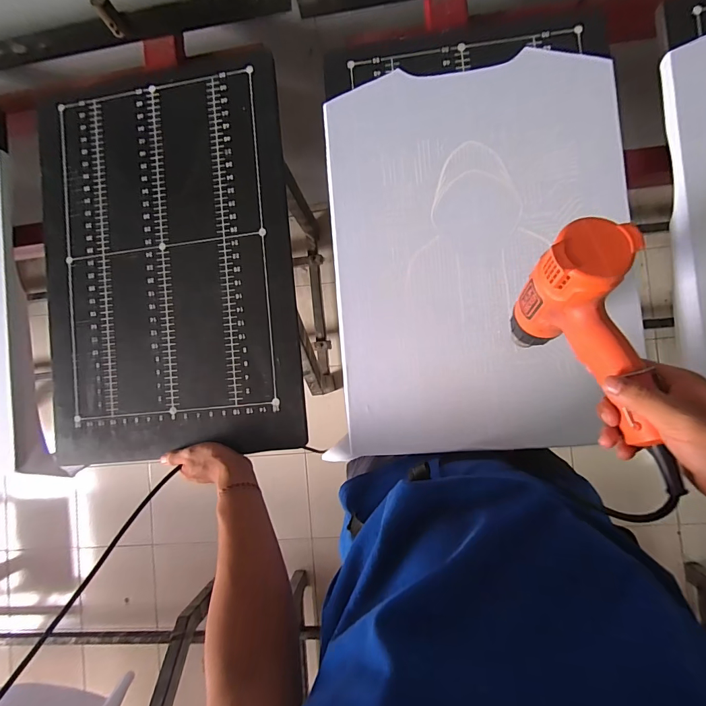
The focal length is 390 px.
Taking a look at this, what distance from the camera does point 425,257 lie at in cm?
54.8

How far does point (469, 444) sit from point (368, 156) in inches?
16.98

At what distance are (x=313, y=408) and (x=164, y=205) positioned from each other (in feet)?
2.447

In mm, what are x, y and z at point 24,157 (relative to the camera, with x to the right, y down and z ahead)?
(-570, -340, 673)

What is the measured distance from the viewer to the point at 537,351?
51.4 cm

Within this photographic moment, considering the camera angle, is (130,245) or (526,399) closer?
(526,399)

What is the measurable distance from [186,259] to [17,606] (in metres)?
2.382

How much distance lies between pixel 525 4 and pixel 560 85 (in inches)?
7.37

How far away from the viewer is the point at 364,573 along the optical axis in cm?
34.6

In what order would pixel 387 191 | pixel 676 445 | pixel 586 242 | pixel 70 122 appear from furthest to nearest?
1. pixel 70 122
2. pixel 387 191
3. pixel 586 242
4. pixel 676 445

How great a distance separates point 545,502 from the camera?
344 millimetres

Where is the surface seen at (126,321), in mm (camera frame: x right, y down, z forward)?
(-348, -48, 595)

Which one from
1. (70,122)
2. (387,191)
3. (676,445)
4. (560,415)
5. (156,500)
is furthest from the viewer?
(156,500)

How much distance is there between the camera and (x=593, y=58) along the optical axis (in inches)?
20.83

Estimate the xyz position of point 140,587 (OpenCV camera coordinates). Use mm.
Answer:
(-883, 976, 1610)

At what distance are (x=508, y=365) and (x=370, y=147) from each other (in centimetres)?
36.7

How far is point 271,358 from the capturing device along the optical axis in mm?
562

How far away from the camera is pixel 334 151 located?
1.860ft

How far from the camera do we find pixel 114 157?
615 millimetres

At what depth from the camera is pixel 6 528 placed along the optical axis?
208.6 cm

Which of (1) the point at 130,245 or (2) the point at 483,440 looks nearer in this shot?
(2) the point at 483,440

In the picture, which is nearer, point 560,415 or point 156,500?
point 560,415

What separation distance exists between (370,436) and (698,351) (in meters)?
0.451
